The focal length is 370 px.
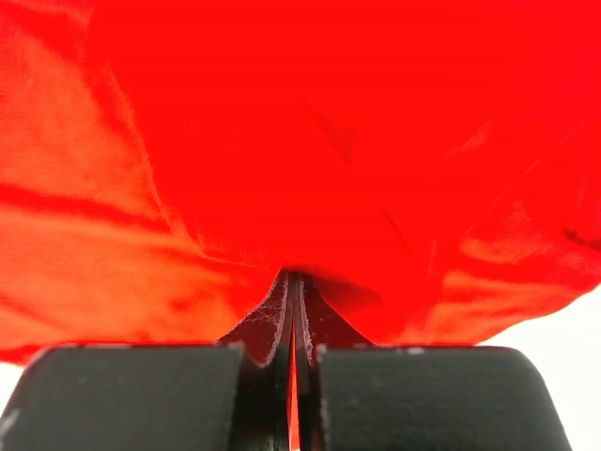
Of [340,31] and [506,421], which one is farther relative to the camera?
[340,31]

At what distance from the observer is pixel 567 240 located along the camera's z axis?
0.176m

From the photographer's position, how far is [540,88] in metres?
0.138

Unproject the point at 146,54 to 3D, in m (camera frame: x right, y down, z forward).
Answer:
(-0.053, -0.060, 0.127)

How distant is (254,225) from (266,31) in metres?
0.076

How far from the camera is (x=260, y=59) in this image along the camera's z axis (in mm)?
129

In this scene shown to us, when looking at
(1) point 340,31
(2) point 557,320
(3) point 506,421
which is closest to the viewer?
(3) point 506,421

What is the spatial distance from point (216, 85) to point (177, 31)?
0.021 metres

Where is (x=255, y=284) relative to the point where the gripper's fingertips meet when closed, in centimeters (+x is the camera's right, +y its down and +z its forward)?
(-2.0, 0.9, 4.0)

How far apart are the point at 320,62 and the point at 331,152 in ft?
0.112

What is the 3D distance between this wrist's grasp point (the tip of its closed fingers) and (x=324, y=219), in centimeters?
2.9

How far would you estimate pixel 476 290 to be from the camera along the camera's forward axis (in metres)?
0.187

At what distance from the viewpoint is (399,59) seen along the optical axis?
0.131m

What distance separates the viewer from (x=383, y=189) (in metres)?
0.157

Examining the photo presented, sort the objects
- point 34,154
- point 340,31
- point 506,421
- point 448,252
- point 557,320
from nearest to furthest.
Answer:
point 506,421
point 340,31
point 34,154
point 448,252
point 557,320

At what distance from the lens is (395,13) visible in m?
0.123

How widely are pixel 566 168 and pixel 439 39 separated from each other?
82 millimetres

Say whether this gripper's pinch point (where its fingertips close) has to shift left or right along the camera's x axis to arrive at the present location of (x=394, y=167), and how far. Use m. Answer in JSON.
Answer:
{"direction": "right", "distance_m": 0.042}

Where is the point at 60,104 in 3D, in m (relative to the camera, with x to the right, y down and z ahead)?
(-0.092, -0.047, 0.140)

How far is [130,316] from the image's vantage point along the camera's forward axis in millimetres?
200

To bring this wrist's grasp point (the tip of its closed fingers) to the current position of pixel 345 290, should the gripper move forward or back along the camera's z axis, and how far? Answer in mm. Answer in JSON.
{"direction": "forward", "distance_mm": 31}

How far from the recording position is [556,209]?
0.167m

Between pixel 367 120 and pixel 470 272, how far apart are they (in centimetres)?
9.5

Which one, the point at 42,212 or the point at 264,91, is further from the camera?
the point at 42,212

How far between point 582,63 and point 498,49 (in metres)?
0.033

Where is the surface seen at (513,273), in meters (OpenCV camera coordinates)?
(0.109, 0.024, 0.185)

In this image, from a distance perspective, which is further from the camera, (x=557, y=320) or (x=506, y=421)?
(x=557, y=320)
